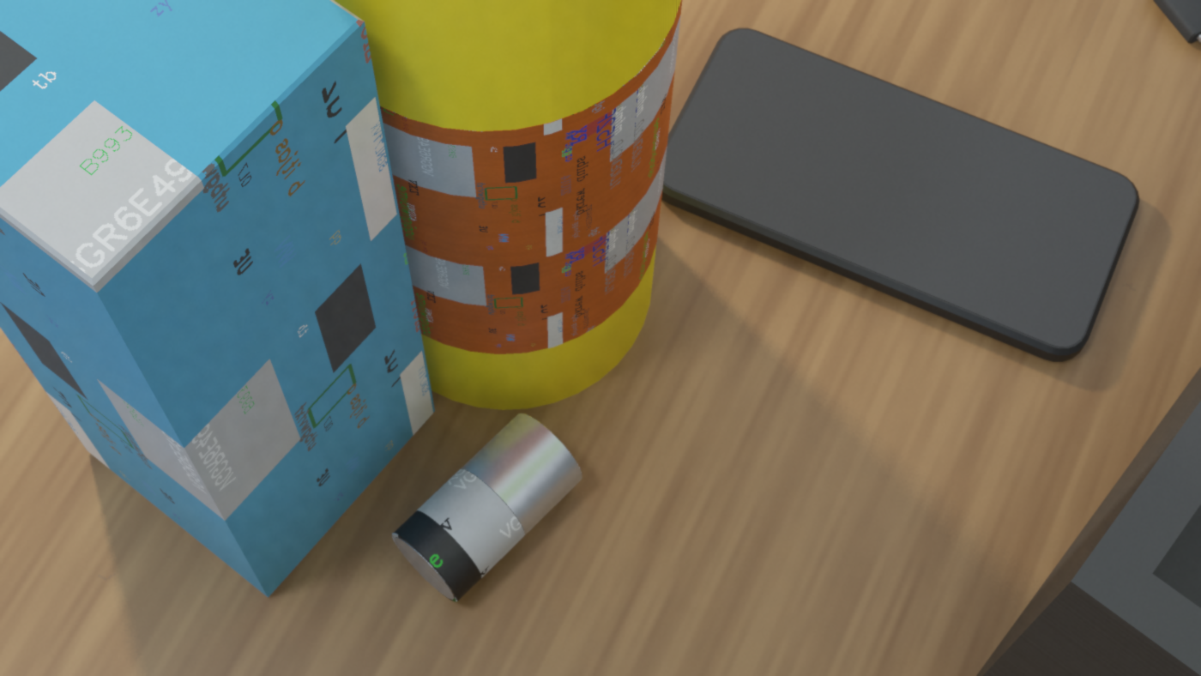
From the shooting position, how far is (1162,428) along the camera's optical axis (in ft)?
1.50

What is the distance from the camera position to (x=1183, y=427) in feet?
1.22

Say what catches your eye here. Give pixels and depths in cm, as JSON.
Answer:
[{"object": "battery", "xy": [487, 506], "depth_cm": 46.2}, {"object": "phone", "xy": [900, 193], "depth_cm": 52.5}]

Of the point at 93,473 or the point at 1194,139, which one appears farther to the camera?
the point at 1194,139

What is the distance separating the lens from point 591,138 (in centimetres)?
37.6

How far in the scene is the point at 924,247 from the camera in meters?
0.52

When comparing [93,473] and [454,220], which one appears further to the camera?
[93,473]

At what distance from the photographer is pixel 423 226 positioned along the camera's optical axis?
15.97 inches

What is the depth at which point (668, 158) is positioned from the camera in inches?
20.83

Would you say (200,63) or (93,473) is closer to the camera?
(200,63)

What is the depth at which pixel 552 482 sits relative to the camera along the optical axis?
46.9 cm

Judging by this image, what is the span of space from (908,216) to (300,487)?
0.20m

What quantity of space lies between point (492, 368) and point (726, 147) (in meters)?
0.11

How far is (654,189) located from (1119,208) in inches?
6.79

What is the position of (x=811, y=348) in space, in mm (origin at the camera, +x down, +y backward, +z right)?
(3, -512, 64)

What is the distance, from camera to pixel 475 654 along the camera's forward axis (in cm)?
47.0

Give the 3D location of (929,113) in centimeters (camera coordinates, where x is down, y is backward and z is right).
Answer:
(-7.1, -53.8, 10.4)

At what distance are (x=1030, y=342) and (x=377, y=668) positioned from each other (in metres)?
0.21
